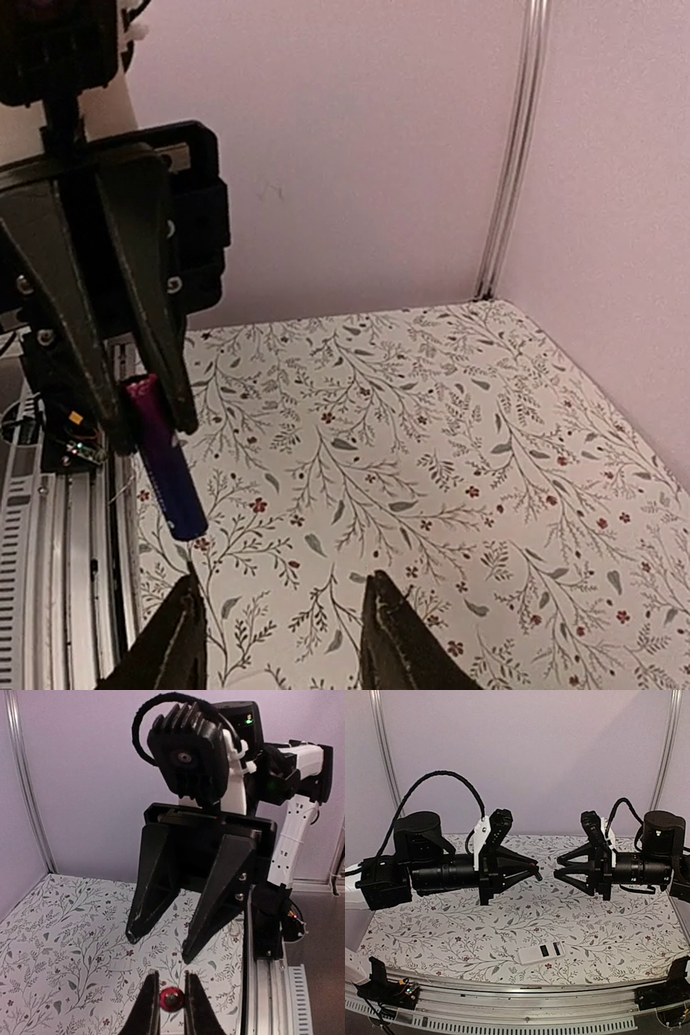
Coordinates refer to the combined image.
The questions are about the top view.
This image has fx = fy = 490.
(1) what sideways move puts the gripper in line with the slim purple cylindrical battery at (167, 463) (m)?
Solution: 0.03 m left.
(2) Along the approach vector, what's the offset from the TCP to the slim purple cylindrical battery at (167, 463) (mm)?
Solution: 26 mm.
